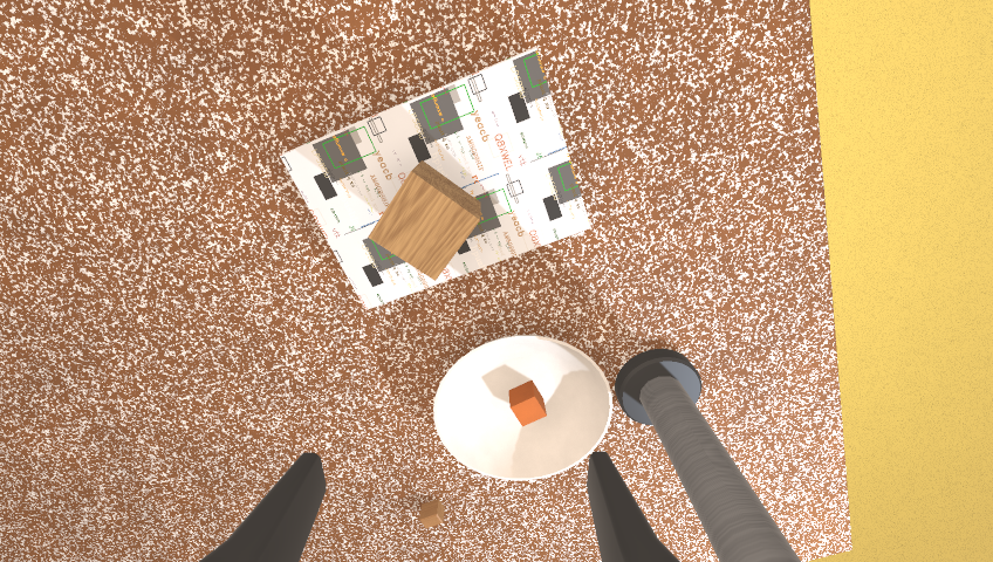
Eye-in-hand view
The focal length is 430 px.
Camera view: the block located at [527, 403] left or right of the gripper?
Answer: right
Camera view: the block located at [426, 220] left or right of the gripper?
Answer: left
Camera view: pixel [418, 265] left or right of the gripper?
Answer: left
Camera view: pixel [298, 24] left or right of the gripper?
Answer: left
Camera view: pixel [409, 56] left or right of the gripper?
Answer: left
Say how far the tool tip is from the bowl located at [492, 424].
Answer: 405 millimetres
